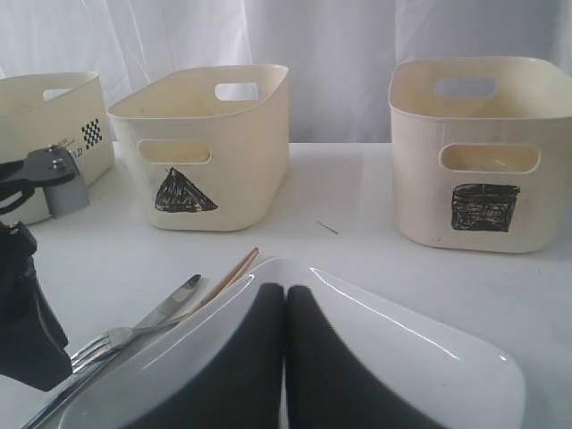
Query: Give the 3D distance separating the triangle bin at (210, 147) and the spot at (206, 254). Give it in centimeters. Roughly is fine. Answer in JSON.
Result: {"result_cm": 13}
Query: If I'm looking through this camera, how far away is the triangle bin at (210, 147)? Give it in centimeters. Roughly is fine. Answer in JSON.
Result: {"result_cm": 45}
Query: distance the spot at (523, 257) and the plate at (420, 358)
Give it in centimeters. Roughly is fine. Answer in JSON.
Result: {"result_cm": 18}
Query: What's the z-distance of the plate at (420, 358) from the camera? Give it in centimeters. Roughly is fine. Answer in JSON.
Result: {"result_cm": 33}
Query: What's the depth to the spot at (206, 254)? Give it in centimeters. Roughly is fine. Answer in JSON.
Result: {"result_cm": 50}
Query: Determine the distance from the spot at (75, 365) to the spot at (440, 204). Give it in centimeters. Roughly is fine. Answer in JSON.
Result: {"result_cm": 35}
Query: What is the depth separation between the spot at (378, 355) and the spot at (36, 63), the farther of the two? Give it in centimeters. Roughly is fine. Answer in JSON.
Result: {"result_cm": 50}
Query: closest to cam between the spot at (523, 257) and the spot at (75, 365)? Answer in JSON.
Result: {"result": "spot at (75, 365)"}
